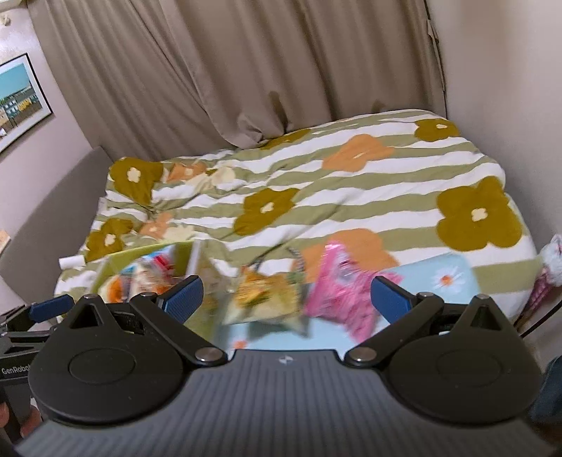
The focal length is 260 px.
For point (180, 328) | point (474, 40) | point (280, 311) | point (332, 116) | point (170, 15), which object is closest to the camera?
point (180, 328)

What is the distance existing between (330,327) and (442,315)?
297 mm

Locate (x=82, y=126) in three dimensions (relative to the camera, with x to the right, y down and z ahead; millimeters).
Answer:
(-1355, -613, 1279)

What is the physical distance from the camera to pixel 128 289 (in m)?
0.316

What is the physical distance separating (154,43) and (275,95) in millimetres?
722

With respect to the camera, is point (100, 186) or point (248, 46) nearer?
point (248, 46)

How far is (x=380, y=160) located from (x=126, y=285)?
0.844m

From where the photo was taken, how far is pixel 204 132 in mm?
1406

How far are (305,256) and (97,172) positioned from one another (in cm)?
142.1

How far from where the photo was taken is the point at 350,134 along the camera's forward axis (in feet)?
3.359

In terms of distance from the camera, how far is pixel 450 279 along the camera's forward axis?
0.327 m

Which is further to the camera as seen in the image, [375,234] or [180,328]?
[375,234]

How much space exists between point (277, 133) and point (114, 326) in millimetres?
1338

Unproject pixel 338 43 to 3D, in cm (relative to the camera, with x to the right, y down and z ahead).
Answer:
(26.0, -84.1, 103.8)

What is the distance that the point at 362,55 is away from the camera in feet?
3.465

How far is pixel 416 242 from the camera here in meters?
0.600

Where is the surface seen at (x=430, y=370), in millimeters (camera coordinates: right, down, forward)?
(33, 35, 45)

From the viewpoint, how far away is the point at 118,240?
3.227ft

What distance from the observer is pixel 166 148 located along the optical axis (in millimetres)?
1469

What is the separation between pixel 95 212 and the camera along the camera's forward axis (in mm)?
1219

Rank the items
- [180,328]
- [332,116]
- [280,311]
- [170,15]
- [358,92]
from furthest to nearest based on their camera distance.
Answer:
[332,116] → [358,92] → [170,15] → [280,311] → [180,328]

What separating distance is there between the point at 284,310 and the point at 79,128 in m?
1.811

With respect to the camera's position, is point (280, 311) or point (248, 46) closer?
point (280, 311)
